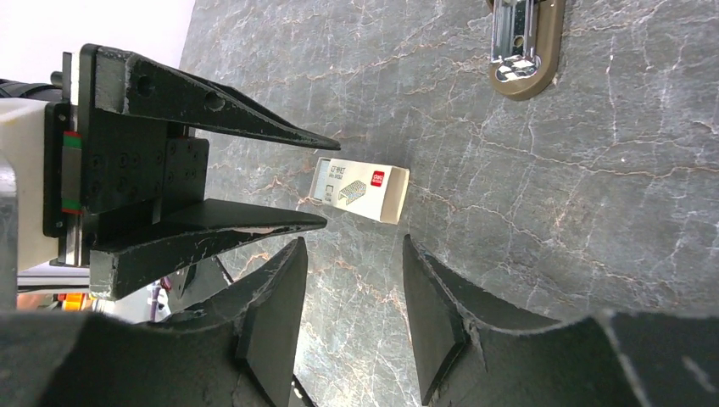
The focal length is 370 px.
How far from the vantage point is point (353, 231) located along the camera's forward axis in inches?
9.15

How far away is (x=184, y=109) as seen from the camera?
15.1 centimetres

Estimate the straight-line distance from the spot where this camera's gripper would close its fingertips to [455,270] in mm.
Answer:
57

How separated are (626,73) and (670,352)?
0.139 metres

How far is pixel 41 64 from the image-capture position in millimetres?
581

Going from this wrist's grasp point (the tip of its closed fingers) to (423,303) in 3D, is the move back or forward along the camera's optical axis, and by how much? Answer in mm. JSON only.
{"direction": "back", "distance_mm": 54}

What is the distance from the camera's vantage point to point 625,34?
135 millimetres

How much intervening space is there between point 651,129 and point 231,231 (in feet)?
0.592

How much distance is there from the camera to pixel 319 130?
277 millimetres

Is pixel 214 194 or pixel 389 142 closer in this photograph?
pixel 389 142

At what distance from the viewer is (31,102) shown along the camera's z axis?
132 mm

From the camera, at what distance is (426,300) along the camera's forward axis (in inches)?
3.58

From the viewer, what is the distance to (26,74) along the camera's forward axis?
0.575m

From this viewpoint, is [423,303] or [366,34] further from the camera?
[366,34]

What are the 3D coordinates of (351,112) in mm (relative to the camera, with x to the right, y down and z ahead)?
(-4, -63, 251)

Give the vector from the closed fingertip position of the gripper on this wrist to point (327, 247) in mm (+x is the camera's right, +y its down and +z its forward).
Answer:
(-19, 12, 101)

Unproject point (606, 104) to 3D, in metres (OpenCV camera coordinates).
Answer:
(0.094, -0.038, 0.137)

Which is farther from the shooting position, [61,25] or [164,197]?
[61,25]

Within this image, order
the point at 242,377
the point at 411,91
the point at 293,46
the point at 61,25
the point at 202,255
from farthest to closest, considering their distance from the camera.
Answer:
1. the point at 61,25
2. the point at 293,46
3. the point at 411,91
4. the point at 202,255
5. the point at 242,377

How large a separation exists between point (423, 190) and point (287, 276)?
11.2cm

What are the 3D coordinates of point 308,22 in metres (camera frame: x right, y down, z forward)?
(-0.042, -0.156, 0.313)

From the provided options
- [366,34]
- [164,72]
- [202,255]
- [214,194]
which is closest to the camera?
[164,72]

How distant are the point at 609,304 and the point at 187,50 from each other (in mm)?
650

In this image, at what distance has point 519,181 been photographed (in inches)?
6.23

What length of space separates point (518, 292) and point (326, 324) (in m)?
0.131

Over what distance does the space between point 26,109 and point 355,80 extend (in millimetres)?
178

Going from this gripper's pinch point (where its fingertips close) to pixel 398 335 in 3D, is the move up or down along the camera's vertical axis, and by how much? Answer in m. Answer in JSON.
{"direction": "down", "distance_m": 0.053}
